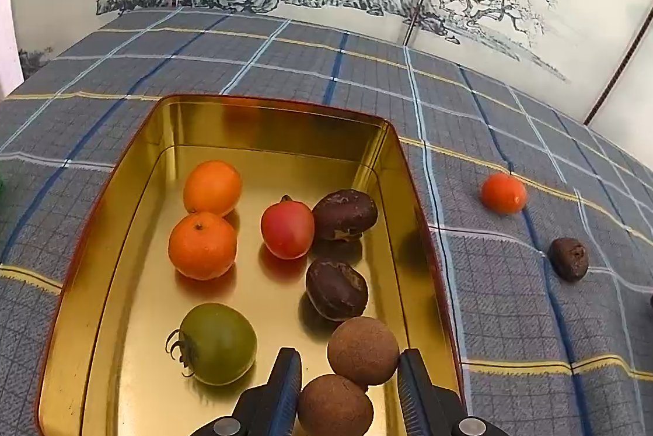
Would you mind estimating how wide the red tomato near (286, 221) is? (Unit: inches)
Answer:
1.2 inches
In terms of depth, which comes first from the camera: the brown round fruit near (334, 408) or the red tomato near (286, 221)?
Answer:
the brown round fruit
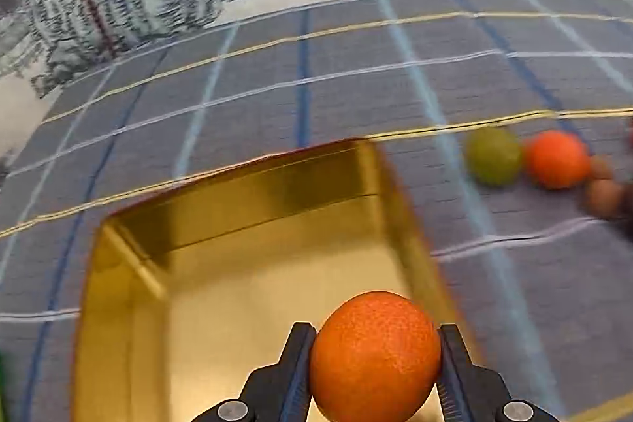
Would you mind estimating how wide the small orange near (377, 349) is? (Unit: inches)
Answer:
1.3 inches
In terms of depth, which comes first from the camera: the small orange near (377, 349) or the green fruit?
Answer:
the small orange
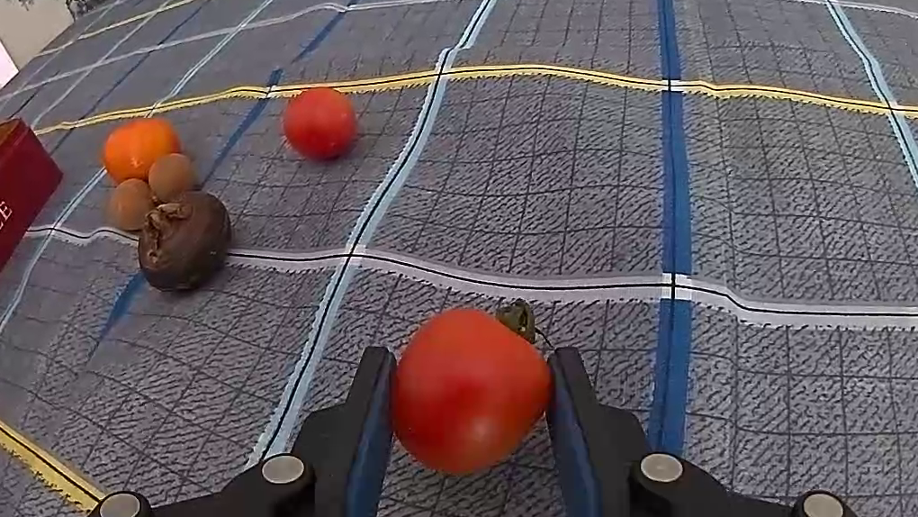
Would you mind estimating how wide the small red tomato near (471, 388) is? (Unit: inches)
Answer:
1.2 inches
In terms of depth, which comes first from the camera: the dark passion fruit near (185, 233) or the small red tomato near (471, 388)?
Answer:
the small red tomato
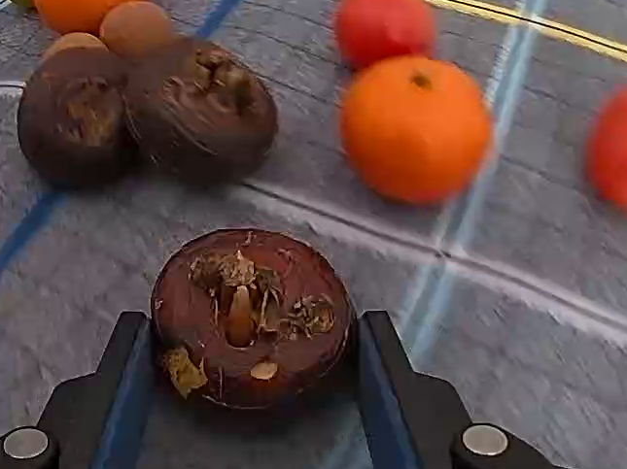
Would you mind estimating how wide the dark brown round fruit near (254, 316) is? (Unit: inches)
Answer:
1.5 inches
